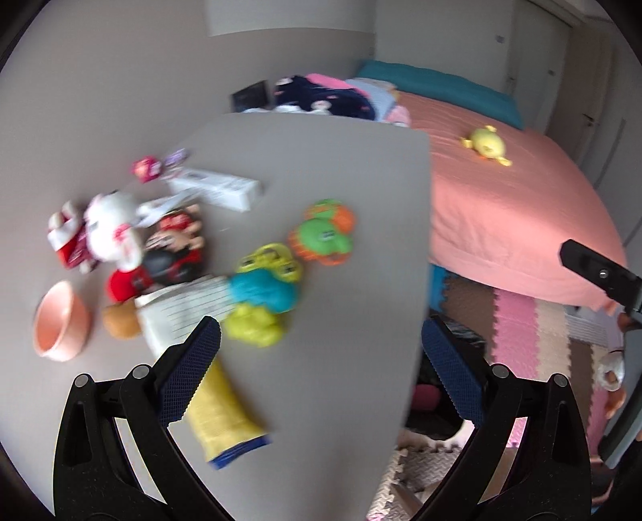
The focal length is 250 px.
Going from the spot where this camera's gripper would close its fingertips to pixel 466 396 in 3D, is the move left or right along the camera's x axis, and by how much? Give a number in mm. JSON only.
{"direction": "right", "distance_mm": 48}

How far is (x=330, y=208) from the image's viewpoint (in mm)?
227

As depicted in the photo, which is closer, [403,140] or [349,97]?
[403,140]

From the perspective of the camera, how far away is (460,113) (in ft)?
4.345

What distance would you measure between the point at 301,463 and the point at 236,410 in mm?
57

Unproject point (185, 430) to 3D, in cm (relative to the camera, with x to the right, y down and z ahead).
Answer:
(-9.9, 12.6, 12.6)

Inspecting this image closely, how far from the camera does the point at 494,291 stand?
0.981 m

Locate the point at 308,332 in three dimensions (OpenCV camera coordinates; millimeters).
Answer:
(-10, 57, 179)

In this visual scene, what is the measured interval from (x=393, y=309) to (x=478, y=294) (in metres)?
1.046

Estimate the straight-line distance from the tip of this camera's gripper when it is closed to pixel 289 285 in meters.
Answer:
0.057

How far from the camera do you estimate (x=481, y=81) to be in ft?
6.051

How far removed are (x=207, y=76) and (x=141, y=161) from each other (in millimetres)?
279

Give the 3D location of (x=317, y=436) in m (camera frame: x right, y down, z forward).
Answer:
(-0.003, 0.118, 0.131)

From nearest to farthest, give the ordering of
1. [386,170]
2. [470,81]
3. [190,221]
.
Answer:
[190,221] < [386,170] < [470,81]

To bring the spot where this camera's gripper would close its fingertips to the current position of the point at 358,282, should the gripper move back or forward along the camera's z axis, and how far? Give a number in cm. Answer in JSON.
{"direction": "forward", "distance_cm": 7.6}

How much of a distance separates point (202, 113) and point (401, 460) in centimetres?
116.9

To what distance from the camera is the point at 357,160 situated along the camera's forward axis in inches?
12.89

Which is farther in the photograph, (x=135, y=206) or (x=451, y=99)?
(x=451, y=99)

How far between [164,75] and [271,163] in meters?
0.318

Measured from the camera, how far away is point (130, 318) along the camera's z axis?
0.159 metres

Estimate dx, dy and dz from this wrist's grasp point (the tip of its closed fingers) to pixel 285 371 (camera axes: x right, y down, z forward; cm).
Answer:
(-2.6, 4.6, 3.0)

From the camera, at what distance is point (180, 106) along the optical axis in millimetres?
381

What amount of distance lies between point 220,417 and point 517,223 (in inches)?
40.14

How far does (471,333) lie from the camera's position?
653 mm

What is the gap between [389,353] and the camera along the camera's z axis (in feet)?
0.547

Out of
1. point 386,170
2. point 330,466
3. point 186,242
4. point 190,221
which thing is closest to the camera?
point 330,466

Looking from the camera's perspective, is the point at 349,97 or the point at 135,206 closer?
the point at 135,206
